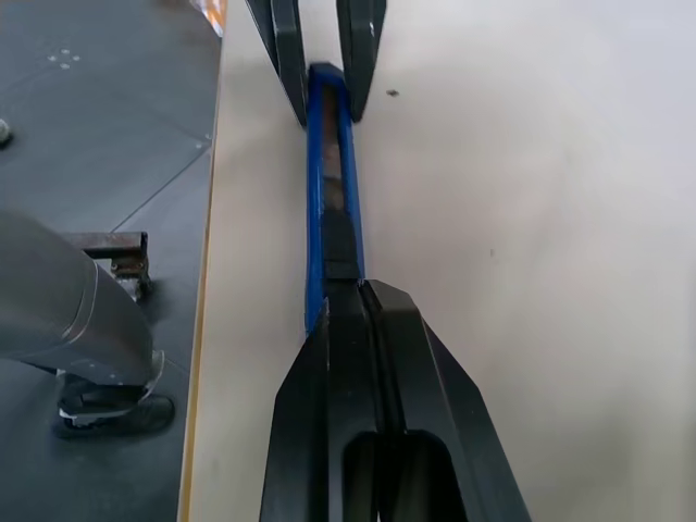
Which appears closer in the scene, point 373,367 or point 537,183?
point 373,367

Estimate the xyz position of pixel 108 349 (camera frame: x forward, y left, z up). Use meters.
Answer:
(0.398, 0.219, -0.086)

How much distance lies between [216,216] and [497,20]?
0.507ft

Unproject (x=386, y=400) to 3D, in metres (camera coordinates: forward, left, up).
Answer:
(0.062, -0.006, -0.021)

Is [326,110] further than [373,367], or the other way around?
[326,110]

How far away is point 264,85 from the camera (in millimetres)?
142

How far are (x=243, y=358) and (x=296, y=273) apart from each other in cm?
2.5

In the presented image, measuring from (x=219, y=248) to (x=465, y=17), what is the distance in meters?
0.149

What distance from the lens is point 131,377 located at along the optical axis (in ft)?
1.697

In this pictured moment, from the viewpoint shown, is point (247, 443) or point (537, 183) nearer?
point (247, 443)

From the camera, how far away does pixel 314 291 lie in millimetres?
104

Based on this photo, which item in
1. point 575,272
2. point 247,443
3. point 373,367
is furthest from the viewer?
point 575,272

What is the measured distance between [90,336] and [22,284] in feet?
0.307

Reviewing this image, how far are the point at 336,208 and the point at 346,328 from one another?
0.174 feet

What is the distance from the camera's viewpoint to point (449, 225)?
12.6cm

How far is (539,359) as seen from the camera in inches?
4.27

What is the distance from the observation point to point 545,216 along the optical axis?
0.438 ft

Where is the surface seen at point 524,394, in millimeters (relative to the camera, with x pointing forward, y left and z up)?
(103, -44, -33)

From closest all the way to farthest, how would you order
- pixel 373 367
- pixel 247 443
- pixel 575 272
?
pixel 373 367, pixel 247 443, pixel 575 272

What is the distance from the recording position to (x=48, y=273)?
1.003 ft

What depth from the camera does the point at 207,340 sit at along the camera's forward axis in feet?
0.329

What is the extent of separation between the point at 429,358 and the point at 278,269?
5.6 cm

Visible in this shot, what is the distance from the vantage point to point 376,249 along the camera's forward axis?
0.119m
